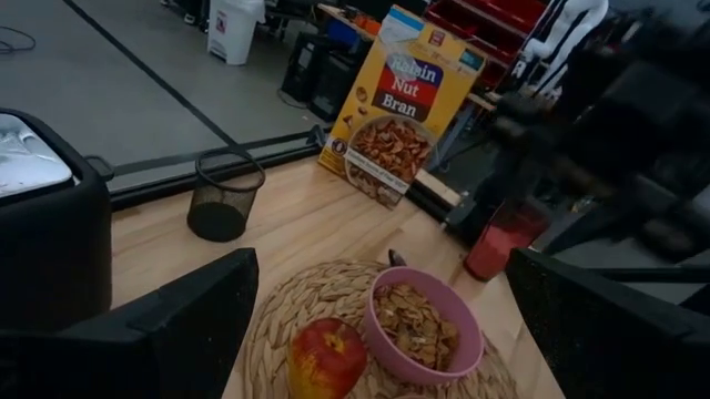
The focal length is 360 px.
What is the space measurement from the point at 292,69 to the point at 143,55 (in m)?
1.225

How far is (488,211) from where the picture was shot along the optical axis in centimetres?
74.4

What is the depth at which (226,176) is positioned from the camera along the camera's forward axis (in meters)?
0.508

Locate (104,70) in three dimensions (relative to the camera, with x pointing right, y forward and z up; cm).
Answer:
(-173.7, 244.2, 90.9)

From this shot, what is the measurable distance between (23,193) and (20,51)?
2890 mm

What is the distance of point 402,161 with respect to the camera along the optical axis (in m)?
0.716

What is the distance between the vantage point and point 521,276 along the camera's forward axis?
100 mm

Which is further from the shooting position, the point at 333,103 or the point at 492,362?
the point at 333,103

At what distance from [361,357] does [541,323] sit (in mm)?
278

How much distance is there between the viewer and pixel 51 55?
2.311m

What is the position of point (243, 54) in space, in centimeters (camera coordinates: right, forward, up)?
(-110.9, 347.7, 143.7)

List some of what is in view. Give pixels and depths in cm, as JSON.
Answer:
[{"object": "red apple", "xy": [327, 357], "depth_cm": 32.4}, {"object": "pink bowl", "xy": [427, 330], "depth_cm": 43.6}]

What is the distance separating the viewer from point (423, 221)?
0.777 meters

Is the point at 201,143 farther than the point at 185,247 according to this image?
Yes

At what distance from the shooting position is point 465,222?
77.2 cm

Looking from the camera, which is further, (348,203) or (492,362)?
(348,203)

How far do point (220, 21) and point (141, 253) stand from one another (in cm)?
344.7

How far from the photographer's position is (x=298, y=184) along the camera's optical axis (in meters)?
0.690
